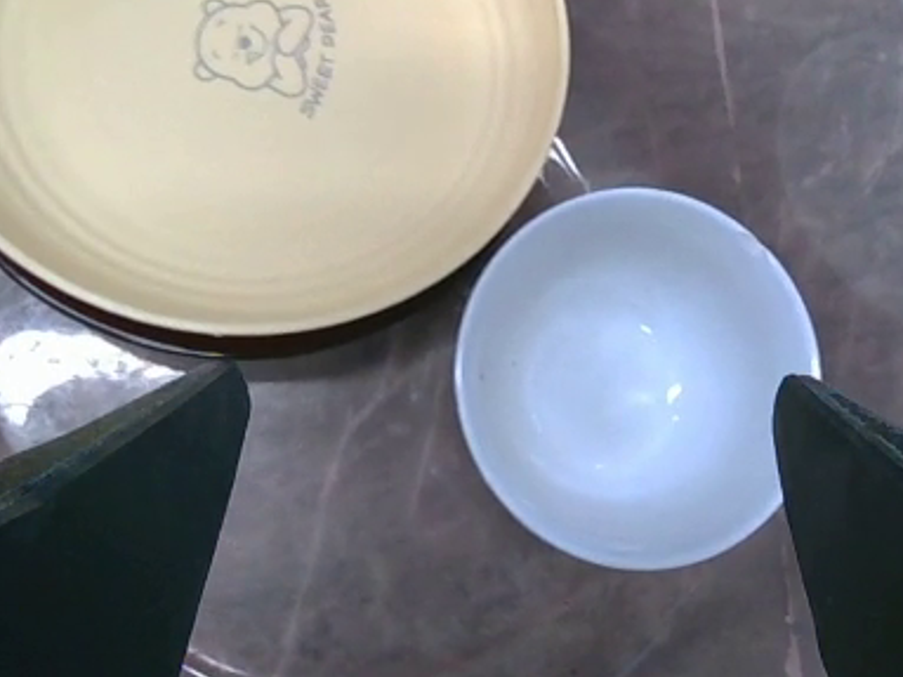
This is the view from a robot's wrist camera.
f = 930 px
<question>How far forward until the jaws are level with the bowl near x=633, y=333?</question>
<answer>110 mm</answer>
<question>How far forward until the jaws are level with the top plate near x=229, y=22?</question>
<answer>177 mm</answer>
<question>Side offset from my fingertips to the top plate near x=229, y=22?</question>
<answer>left: 100 mm</answer>
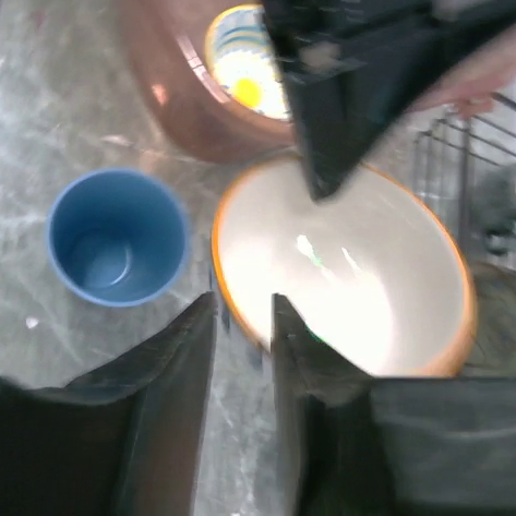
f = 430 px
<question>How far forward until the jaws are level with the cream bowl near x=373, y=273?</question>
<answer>51 mm</answer>
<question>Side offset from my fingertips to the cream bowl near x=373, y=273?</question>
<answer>right: 65 mm</answer>
